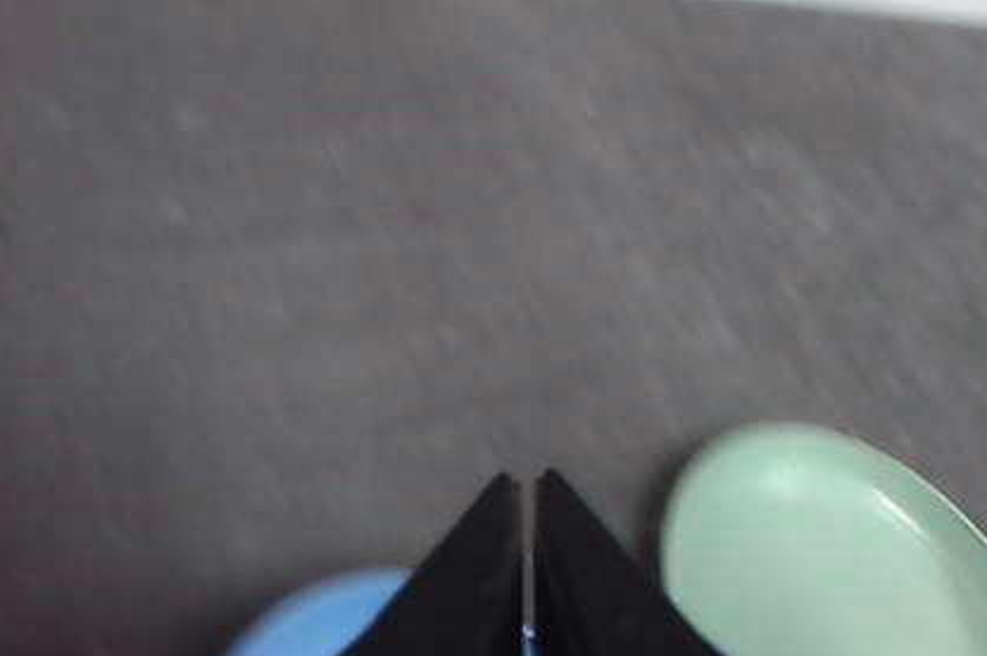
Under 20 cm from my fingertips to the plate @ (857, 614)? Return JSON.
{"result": false}
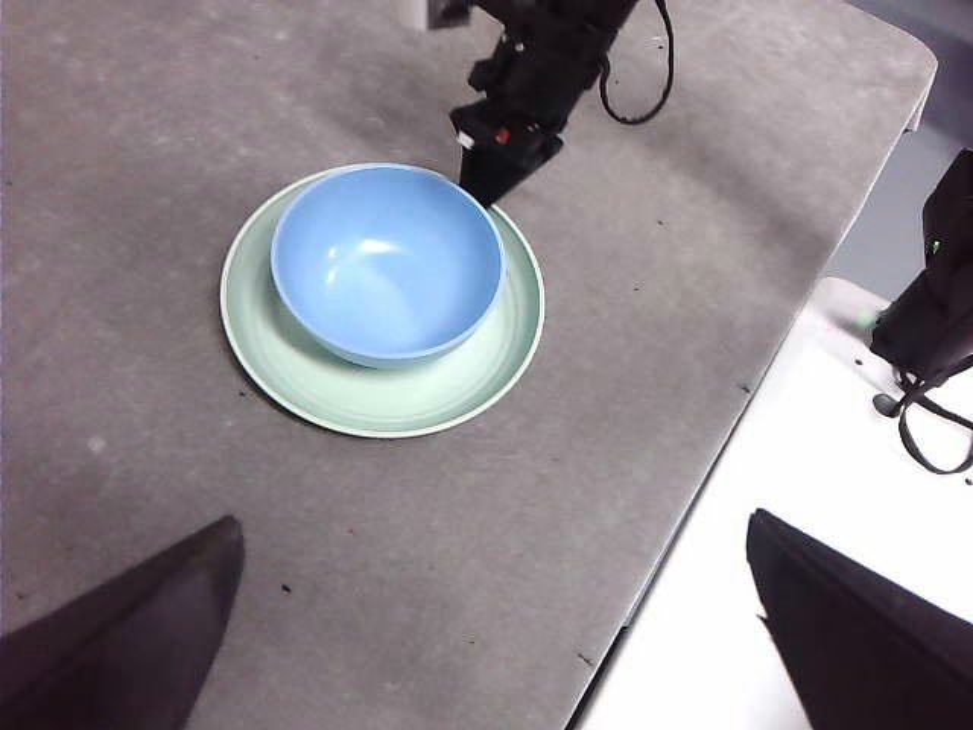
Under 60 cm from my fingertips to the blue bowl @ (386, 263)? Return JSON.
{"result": true}
